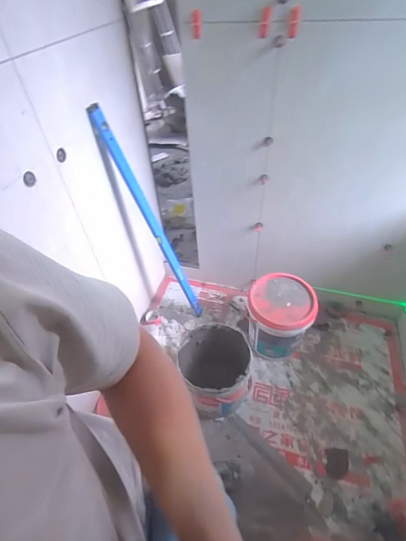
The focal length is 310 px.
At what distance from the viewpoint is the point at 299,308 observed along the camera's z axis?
1341mm

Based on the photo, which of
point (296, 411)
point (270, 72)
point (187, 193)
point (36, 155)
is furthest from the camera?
point (187, 193)

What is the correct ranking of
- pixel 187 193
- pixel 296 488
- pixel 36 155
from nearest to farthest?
pixel 36 155, pixel 296 488, pixel 187 193

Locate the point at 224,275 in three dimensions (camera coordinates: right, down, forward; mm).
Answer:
(133, 33, 1855)

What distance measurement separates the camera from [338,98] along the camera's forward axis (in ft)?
3.470

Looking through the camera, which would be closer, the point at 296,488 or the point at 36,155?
the point at 36,155

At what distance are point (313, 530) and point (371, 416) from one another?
515 millimetres

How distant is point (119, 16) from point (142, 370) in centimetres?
118.0

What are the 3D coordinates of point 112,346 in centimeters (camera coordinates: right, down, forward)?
(-7.7, 6.5, 26.2)

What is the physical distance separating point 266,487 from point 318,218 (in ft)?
3.866

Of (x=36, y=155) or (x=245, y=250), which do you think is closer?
(x=36, y=155)

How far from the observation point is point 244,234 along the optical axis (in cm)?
165.1

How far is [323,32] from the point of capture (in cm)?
88.8

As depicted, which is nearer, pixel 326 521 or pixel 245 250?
pixel 326 521

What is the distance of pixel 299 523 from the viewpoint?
1126 mm

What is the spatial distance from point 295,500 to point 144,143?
211.5 centimetres

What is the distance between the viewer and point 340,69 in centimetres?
97.6

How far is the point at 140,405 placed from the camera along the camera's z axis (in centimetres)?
33.3

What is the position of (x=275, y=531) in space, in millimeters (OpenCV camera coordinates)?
(268, 963, 1127)

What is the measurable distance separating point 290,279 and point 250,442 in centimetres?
74.2

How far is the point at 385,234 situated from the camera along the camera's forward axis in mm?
1351

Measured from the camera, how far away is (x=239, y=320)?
5.684 ft

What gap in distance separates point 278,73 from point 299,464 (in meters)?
1.457
